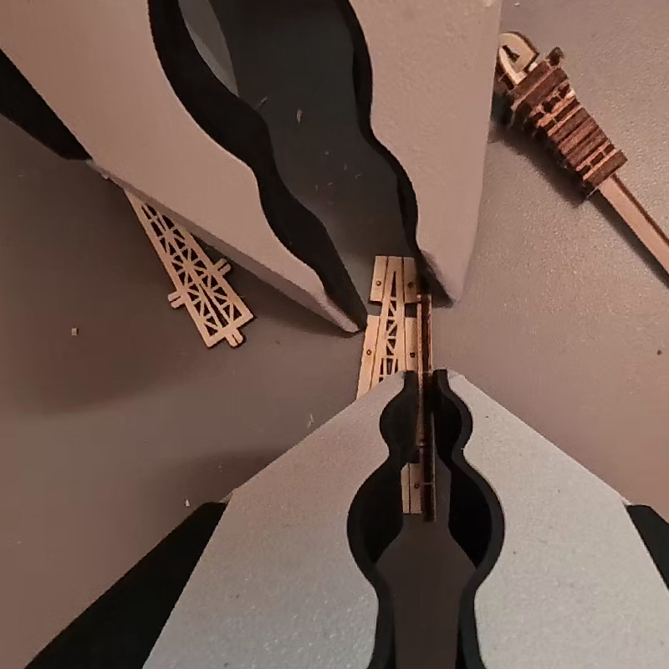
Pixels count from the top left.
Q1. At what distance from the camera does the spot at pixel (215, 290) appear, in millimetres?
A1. Looks like 166 millimeters.

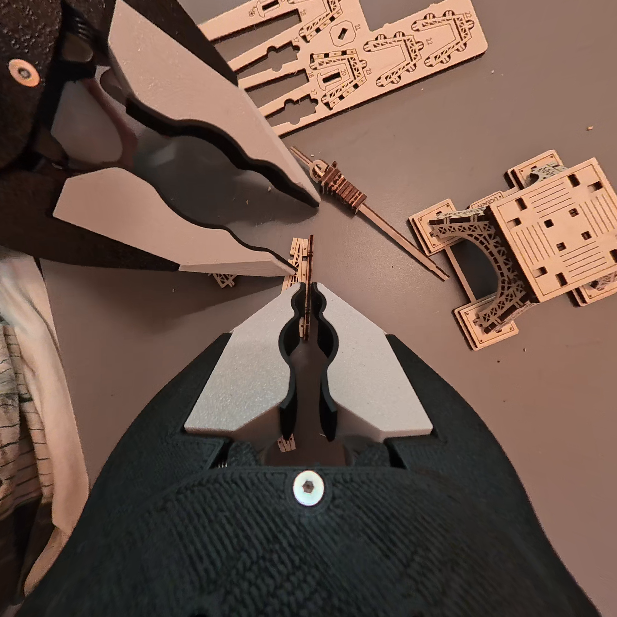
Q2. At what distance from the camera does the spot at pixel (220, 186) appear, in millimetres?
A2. Looks like 166 millimeters.

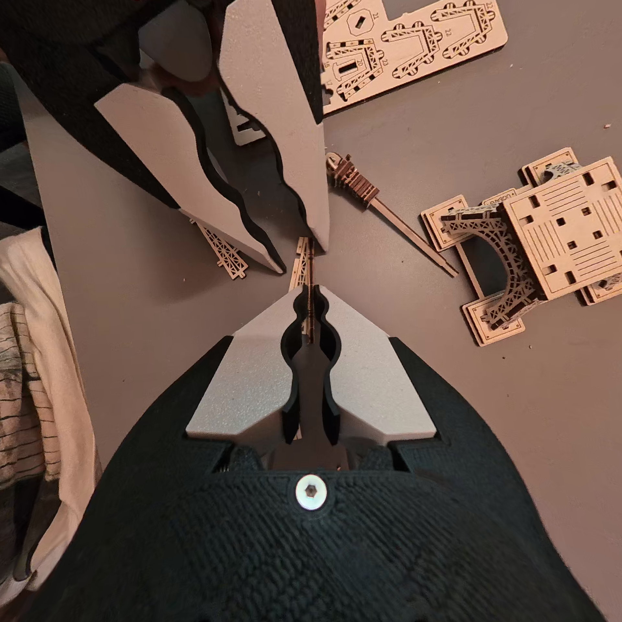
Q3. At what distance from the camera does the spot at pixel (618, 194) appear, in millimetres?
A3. Looks like 109 millimeters.

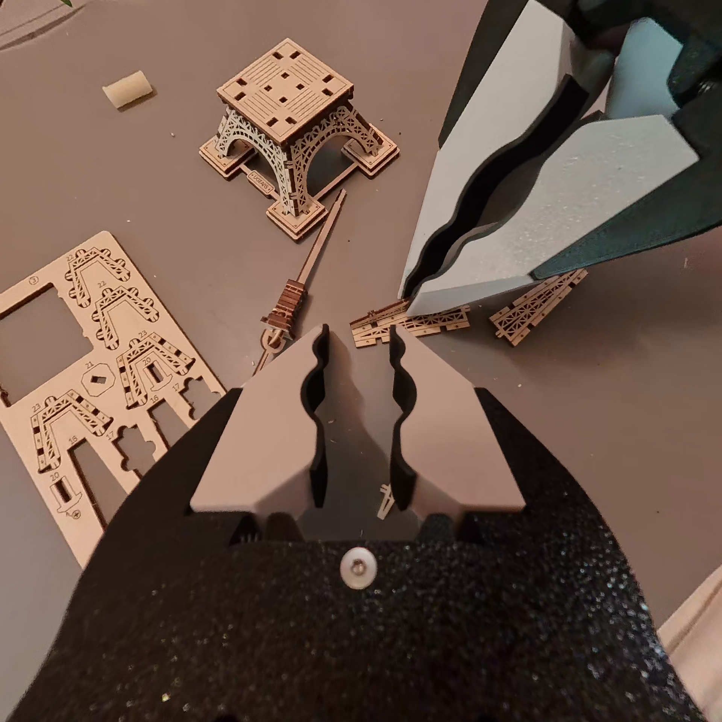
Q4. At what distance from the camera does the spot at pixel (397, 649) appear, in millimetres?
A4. Looks like 42 millimeters.

